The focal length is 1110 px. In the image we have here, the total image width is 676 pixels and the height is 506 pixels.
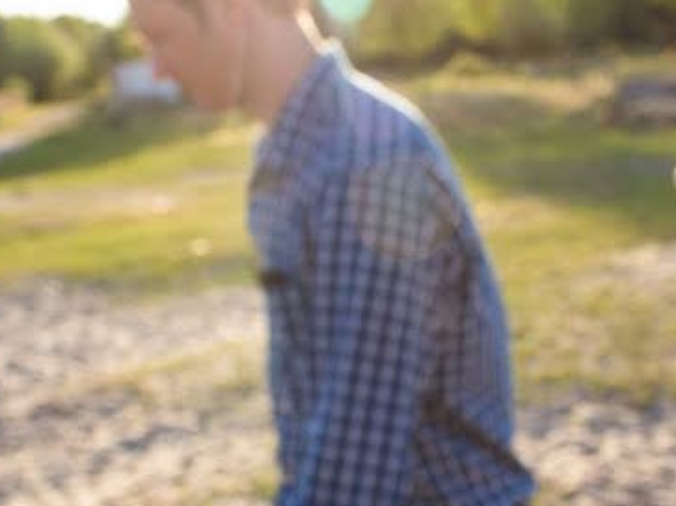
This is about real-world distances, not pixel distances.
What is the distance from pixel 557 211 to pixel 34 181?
66.7 feet

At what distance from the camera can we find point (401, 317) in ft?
6.09

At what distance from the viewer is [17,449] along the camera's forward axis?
27.6 feet

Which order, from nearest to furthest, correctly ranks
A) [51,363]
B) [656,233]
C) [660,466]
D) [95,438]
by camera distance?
1. [660,466]
2. [95,438]
3. [51,363]
4. [656,233]

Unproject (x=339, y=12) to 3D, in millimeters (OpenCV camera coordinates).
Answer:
(164, -13548, 62501)

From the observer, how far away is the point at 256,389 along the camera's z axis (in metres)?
9.31

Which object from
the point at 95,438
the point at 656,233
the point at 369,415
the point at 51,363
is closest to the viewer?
the point at 369,415

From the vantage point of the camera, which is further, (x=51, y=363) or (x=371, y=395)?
(x=51, y=363)

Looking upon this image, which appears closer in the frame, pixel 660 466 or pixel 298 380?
pixel 298 380

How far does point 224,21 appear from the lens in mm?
2115

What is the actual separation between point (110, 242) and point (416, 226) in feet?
55.1

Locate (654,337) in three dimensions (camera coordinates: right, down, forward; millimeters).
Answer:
(2741, 733, 9403)

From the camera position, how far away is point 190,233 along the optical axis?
60.8ft

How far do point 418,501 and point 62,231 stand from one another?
1915 centimetres

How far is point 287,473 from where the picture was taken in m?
2.26

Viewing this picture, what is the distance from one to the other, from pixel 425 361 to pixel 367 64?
73.9m

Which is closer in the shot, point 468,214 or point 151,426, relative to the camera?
point 468,214

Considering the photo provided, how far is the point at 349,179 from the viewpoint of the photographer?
1.92 metres

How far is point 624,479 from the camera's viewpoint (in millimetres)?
6484

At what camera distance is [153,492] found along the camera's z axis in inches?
281

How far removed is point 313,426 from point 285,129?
1.87 ft

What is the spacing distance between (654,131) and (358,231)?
29239mm

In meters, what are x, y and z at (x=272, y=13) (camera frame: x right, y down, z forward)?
(-0.12, -0.46, 2.15)
